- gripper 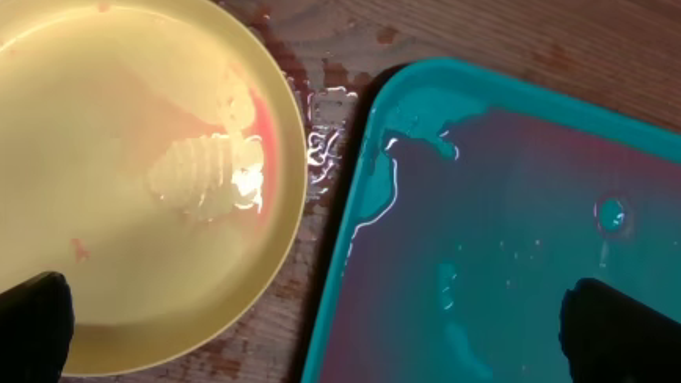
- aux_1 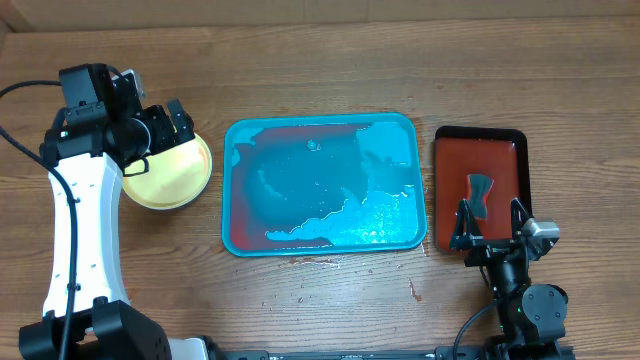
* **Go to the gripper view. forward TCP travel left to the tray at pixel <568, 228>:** 19.3 cm
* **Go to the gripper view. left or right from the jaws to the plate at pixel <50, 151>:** Left
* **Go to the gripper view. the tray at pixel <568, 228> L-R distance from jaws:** Right: 16.1 cm
